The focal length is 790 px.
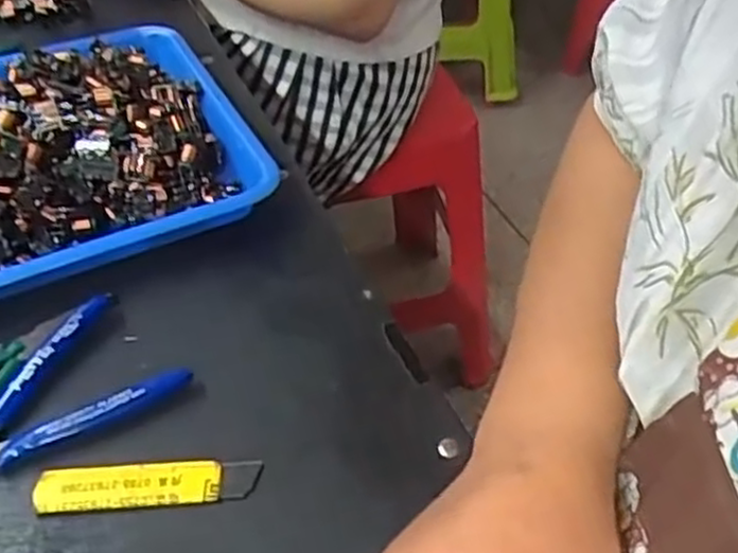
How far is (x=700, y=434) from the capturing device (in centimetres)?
22.6

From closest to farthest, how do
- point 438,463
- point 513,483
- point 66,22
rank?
point 513,483, point 438,463, point 66,22

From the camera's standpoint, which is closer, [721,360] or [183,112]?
[721,360]

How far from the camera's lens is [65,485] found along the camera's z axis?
0.35m

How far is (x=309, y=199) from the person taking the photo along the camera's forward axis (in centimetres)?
50.2

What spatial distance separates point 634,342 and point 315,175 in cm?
65.0

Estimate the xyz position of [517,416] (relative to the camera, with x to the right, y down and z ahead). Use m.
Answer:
(0.055, 0.052, 0.286)

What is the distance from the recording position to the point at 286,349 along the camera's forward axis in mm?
412

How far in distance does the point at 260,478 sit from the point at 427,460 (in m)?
0.08

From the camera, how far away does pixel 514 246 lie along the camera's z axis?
4.996ft

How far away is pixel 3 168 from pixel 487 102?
1392 mm

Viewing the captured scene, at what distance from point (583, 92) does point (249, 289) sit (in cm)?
155.2

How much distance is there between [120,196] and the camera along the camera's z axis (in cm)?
46.5

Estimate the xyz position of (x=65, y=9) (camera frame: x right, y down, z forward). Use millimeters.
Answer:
(-254, -224, 668)

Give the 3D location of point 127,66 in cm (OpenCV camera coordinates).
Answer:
(-15.9, -13.9, 52.7)

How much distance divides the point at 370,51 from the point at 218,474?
1.834 ft

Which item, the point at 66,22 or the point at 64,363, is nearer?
the point at 64,363

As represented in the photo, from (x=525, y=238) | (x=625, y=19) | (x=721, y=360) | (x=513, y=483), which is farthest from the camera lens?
(x=525, y=238)

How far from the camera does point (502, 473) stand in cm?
25.7

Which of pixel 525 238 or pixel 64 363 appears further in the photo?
pixel 525 238

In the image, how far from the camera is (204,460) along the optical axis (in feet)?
1.20

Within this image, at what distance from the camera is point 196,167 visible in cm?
48.1

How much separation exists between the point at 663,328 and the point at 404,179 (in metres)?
0.73
